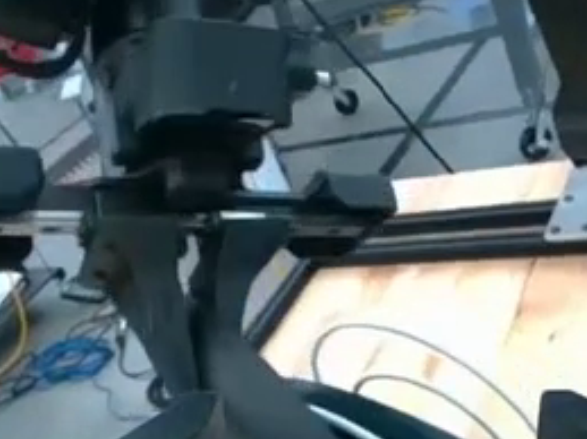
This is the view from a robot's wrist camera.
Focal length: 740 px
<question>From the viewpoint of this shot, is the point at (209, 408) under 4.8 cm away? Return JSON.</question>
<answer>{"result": false}</answer>
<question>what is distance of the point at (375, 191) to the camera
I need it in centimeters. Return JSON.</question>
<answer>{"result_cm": 31.5}</answer>
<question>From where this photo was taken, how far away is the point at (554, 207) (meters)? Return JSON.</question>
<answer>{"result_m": 0.778}</answer>
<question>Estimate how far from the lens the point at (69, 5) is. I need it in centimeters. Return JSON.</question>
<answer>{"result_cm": 29.5}</answer>
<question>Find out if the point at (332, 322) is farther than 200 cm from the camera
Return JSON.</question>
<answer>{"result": false}</answer>
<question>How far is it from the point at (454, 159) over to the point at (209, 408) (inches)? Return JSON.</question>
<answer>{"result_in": 107.7}</answer>
